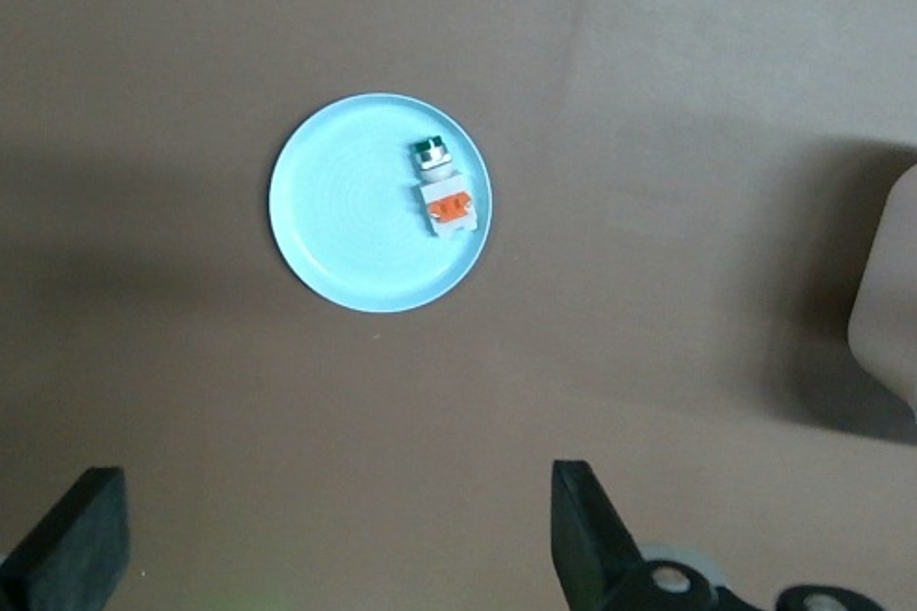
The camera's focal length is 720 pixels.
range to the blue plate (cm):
61
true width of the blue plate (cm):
18
